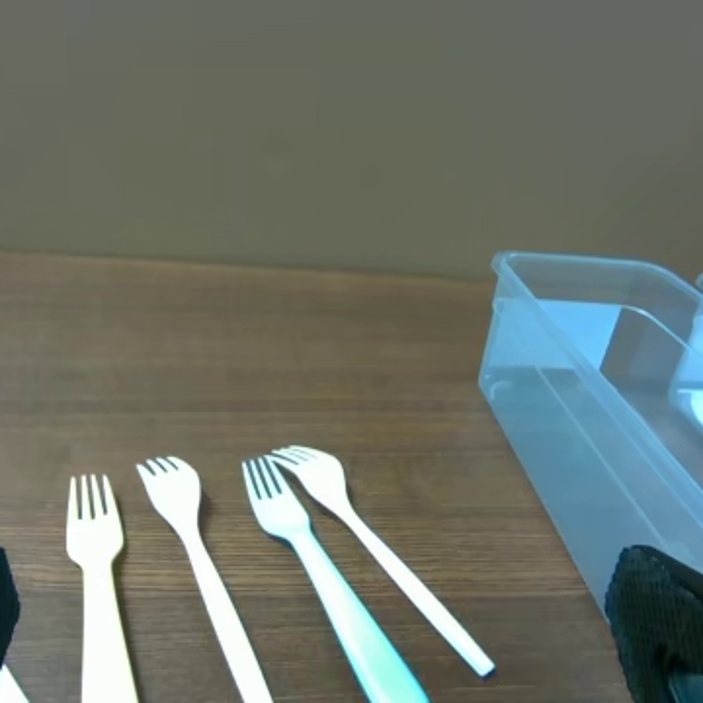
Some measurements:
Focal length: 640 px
Q: Tell me the gap between the fingertips and the fork at (362, 637).
(A) 68 cm
(B) 11 cm
(C) 20 cm
(D) 37 cm
A: C
